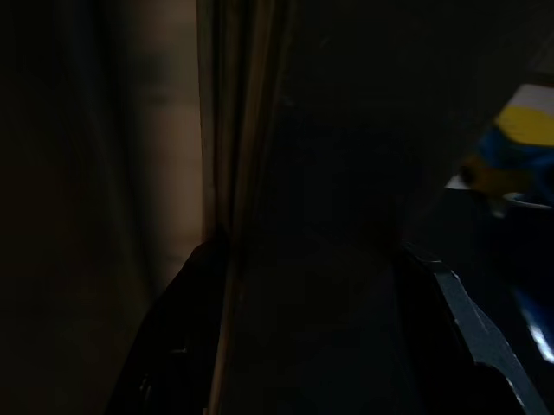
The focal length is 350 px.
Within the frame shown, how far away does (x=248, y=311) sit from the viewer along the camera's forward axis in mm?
109

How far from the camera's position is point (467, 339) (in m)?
0.067

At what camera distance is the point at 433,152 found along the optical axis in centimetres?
7.8

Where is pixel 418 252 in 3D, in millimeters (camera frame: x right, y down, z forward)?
(35, 12, 90)

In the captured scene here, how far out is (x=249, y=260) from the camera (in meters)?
0.093

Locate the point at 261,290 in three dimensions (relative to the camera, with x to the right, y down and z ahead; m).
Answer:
(-0.005, 0.024, 0.103)

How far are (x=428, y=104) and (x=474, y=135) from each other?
19 mm

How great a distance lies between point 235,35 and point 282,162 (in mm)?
24

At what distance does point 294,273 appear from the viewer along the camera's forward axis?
3.86 inches

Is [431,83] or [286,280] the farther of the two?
[286,280]

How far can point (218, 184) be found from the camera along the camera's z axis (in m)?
0.089

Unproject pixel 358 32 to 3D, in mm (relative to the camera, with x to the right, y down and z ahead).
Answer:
(13, -29, 58)

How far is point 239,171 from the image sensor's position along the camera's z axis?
79mm

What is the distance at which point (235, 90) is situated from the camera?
2.75 inches

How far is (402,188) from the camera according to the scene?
0.271 ft

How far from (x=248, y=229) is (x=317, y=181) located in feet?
0.070

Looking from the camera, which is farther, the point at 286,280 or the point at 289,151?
the point at 286,280

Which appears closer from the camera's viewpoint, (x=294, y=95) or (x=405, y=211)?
(x=294, y=95)

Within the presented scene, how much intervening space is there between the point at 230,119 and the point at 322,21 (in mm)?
28

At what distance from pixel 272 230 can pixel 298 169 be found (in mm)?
19
